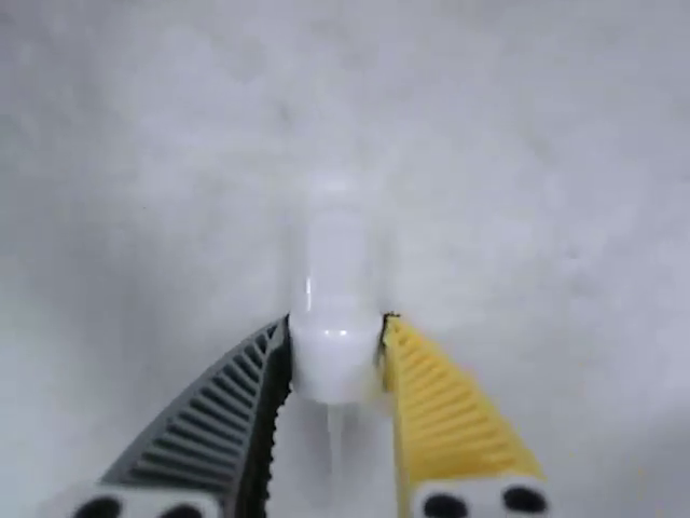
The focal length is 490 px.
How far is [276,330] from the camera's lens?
12.3cm

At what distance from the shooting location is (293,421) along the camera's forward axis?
15.0 cm

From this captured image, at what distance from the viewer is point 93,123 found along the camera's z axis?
4.68 inches

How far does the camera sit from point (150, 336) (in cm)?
14.5

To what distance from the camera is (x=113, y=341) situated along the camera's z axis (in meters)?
0.147

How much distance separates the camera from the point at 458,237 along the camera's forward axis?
0.417 ft

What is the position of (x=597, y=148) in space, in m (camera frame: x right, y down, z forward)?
(0.059, -0.027, 0.115)

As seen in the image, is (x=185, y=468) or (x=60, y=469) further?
(x=60, y=469)

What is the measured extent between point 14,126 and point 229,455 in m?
0.098

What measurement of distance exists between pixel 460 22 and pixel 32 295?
134 mm

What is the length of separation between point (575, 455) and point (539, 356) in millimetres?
39

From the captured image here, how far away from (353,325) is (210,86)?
65 millimetres

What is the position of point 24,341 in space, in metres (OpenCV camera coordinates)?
(-0.096, 0.023, 0.146)

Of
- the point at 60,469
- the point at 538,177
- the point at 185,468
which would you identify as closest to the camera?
the point at 185,468

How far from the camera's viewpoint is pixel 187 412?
0.095 m

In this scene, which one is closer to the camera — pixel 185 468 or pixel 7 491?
pixel 185 468

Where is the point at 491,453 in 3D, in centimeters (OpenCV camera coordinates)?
(2.6, 3.4, 8.8)

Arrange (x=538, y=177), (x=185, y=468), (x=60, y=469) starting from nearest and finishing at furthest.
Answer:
(x=185, y=468) < (x=538, y=177) < (x=60, y=469)

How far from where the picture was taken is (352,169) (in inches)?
4.75

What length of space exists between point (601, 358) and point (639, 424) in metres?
0.028

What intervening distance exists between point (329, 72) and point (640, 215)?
3.31 inches

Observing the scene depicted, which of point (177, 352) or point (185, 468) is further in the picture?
point (177, 352)

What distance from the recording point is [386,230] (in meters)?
0.127
